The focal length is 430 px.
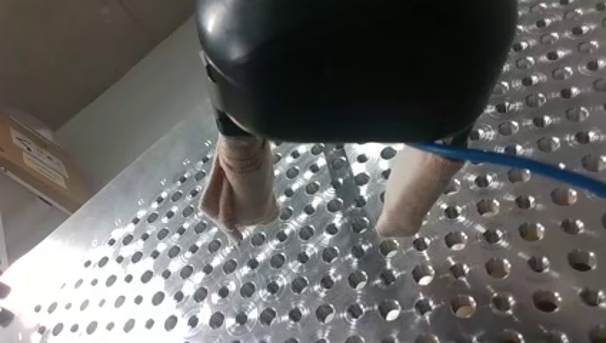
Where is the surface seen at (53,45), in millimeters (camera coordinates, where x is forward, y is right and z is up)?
(2038, -1191, 656)

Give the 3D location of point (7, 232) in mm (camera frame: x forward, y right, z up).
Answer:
(1293, -892, -141)

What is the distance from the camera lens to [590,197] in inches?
6.54

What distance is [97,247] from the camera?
283mm

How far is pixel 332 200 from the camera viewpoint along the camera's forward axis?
22.2cm

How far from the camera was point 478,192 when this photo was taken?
189 mm

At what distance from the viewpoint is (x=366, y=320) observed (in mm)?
176

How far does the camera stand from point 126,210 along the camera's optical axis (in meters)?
0.296

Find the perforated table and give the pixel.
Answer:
(430, 286)

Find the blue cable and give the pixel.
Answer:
(516,163)

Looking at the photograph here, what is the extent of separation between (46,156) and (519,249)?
1702 millimetres

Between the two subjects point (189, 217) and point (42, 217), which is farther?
point (42, 217)

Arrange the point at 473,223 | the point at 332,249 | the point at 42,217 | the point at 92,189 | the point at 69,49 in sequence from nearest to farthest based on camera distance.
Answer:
the point at 473,223, the point at 332,249, the point at 42,217, the point at 92,189, the point at 69,49

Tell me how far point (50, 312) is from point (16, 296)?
46 millimetres

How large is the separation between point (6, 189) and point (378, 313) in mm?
1386

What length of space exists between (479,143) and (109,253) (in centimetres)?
22.6

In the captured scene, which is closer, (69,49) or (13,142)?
(13,142)

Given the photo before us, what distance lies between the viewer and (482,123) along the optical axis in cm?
21.1

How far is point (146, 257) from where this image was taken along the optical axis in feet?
0.844
